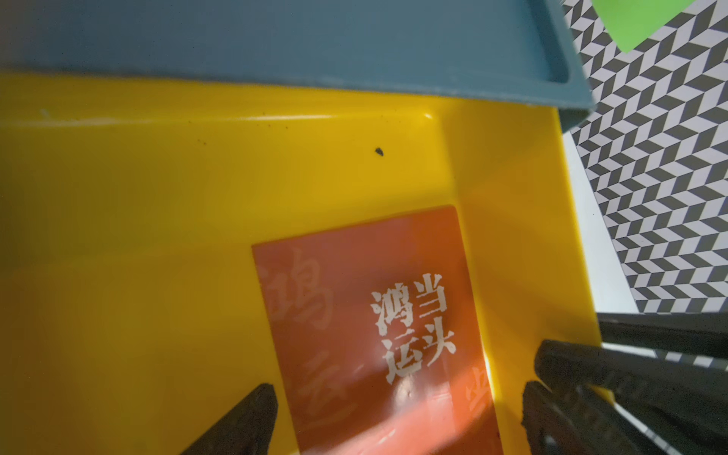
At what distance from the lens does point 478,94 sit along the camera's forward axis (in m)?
0.067

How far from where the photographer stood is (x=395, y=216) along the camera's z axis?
0.127 m

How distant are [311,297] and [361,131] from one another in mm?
76

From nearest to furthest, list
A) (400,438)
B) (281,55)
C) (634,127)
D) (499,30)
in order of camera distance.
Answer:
(281,55)
(499,30)
(400,438)
(634,127)

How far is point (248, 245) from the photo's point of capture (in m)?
0.101

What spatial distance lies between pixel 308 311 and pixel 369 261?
0.033m

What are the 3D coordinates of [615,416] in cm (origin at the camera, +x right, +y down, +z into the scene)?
(8.1, 5.7, 8.6)

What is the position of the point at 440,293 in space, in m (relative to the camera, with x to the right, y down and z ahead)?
(0.032, 0.027, 0.134)

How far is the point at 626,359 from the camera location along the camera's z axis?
0.263ft

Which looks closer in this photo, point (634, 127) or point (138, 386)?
point (138, 386)

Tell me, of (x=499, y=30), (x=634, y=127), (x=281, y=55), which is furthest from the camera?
(x=634, y=127)

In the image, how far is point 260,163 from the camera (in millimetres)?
104

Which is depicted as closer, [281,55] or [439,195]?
[281,55]

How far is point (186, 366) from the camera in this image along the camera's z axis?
92mm

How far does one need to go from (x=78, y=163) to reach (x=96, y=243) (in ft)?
0.081

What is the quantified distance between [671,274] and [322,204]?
62.8 cm

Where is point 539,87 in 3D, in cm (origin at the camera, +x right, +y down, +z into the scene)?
(4.7, -4.1, 7.4)

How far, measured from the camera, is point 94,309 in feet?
0.272

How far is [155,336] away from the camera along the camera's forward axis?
8.9 centimetres

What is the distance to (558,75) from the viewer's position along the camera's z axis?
3.21 inches

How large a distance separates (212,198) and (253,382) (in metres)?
0.069

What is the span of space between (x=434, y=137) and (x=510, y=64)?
0.207 feet

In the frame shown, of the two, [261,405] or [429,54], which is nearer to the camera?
[429,54]
